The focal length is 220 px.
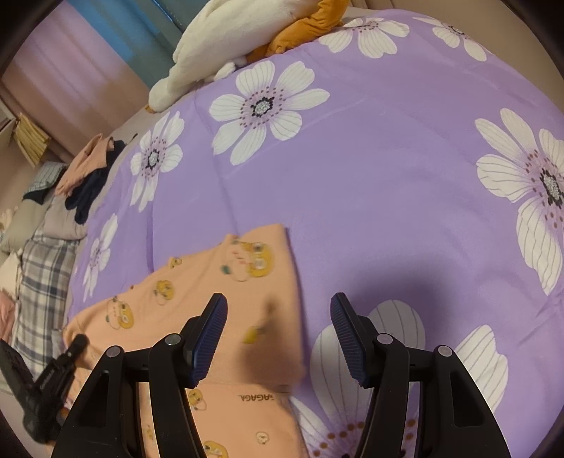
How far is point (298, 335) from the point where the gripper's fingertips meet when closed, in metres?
0.04

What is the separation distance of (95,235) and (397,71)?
0.90 meters

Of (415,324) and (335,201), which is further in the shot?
(335,201)

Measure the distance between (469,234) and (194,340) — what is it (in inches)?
7.78

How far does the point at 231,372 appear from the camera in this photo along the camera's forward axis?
0.16m

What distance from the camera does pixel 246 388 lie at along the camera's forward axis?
14.8 cm

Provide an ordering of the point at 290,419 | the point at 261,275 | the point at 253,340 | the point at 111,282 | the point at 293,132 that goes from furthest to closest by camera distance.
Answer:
the point at 111,282 > the point at 293,132 > the point at 261,275 > the point at 253,340 > the point at 290,419

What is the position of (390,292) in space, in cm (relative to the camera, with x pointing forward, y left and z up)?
(14.3, -8.0, -3.7)

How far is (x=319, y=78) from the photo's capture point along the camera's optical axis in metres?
0.31

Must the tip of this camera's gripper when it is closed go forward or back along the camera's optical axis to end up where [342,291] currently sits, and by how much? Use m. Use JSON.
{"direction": "forward", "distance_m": 0.031}

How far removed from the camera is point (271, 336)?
0.16 meters

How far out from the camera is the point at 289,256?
19.0 centimetres

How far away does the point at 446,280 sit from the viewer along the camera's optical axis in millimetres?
125

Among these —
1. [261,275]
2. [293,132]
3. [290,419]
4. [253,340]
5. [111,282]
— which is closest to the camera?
[290,419]

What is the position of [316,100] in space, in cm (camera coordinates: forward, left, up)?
(29.1, -5.6, 22.4)

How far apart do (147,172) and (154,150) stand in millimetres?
55

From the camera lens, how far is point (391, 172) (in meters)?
0.18

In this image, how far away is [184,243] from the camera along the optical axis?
0.27 metres

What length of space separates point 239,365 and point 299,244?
0.12 metres

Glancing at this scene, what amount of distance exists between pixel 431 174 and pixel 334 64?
301mm

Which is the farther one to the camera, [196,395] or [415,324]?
[196,395]

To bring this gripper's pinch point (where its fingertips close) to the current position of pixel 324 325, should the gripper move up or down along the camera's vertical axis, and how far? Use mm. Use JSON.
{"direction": "down", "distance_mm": 26}

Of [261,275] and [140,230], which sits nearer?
[261,275]

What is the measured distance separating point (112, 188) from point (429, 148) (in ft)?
2.46

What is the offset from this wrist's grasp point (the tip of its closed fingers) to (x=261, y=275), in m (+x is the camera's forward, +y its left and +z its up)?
(0.059, 0.018, 0.007)

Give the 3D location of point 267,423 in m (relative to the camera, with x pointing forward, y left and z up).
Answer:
(0.125, 0.010, -0.140)

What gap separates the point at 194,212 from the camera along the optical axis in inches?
11.51
